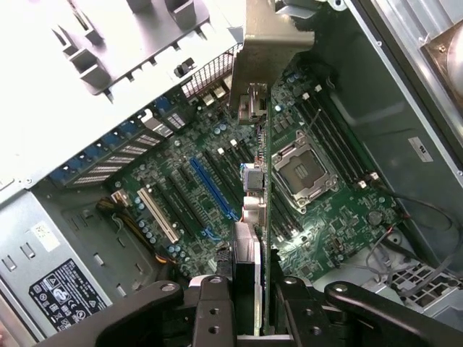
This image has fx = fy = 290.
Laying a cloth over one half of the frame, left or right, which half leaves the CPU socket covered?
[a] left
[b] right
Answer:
b
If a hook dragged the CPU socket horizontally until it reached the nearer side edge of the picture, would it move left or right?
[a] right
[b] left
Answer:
a
